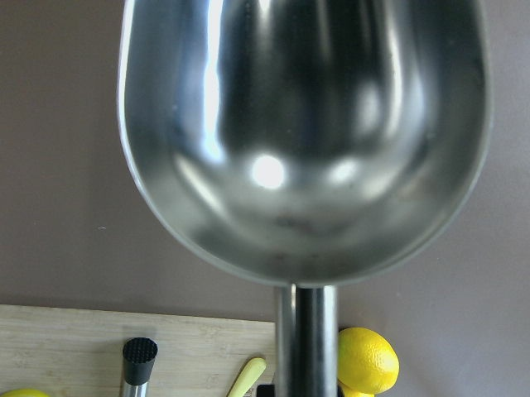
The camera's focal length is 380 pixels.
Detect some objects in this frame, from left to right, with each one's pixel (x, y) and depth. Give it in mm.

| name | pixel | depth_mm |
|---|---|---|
| wooden cutting board | [59, 352] | 367 |
| metal muddler | [139, 354] | 360 |
| light green handle utensil | [254, 368] | 415 |
| yellow lemon | [368, 364] | 403 |

